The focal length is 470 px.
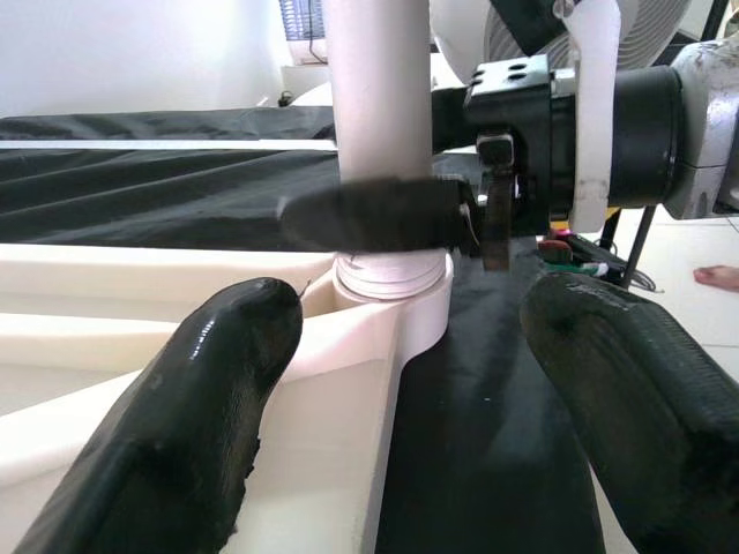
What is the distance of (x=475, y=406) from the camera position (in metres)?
0.205

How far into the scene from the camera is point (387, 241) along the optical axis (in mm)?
168

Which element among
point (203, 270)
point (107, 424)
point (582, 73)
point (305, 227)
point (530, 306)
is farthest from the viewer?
point (203, 270)

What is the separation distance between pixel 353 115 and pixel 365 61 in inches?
0.72

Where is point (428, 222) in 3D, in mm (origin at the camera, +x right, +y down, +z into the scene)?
(19, -18, 160)

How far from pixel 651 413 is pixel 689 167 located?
0.118 m

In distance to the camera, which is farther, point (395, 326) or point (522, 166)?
point (395, 326)

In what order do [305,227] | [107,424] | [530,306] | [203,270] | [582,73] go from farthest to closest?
[203,270], [305,227], [582,73], [530,306], [107,424]

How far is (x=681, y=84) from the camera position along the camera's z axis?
0.147 metres

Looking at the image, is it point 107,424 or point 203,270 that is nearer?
point 107,424

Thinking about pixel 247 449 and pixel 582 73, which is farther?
pixel 582 73

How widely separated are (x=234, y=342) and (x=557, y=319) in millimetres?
58

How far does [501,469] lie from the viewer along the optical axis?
0.181m

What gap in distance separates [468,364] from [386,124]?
0.395ft

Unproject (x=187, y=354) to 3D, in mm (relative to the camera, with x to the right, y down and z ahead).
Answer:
(-26, 12, 67)

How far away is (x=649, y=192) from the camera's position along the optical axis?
0.512 feet

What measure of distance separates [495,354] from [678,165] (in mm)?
114

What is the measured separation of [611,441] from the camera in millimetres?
70

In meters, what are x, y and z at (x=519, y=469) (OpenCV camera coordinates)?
(0.057, 0.076, 0.181)

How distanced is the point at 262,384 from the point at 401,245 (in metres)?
0.095

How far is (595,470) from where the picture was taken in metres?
0.076

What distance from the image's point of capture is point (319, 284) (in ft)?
0.732

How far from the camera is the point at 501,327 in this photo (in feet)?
0.796
